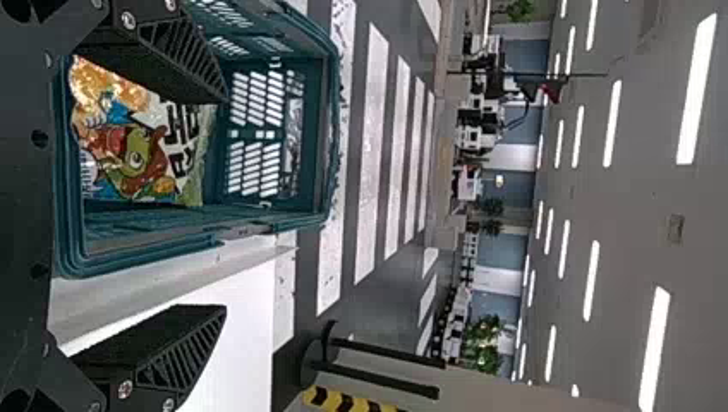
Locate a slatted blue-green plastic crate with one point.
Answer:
(143, 261)

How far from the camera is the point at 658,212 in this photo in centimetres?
372.4

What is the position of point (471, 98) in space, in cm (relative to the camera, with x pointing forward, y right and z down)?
(872.2, 251.3, -248.2)

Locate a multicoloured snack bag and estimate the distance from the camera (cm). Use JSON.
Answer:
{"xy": [129, 155], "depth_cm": 31.2}

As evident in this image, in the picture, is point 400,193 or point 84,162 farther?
point 400,193

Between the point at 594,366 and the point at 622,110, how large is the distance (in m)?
3.565

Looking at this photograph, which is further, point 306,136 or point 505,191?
point 505,191

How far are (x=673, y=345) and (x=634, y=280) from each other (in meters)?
1.107

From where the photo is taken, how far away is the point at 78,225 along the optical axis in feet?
0.587

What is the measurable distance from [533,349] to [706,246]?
7.979 metres

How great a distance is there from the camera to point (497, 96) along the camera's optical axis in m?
9.472

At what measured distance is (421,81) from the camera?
5.117m

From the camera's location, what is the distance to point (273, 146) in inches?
17.80

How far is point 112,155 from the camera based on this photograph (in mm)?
297

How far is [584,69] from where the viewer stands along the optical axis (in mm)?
7497

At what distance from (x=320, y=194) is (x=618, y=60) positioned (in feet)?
21.936

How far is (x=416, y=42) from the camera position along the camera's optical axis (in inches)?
183.95

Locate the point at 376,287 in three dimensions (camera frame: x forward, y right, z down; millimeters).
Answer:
(4031, 137, 901)

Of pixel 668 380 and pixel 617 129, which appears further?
pixel 617 129
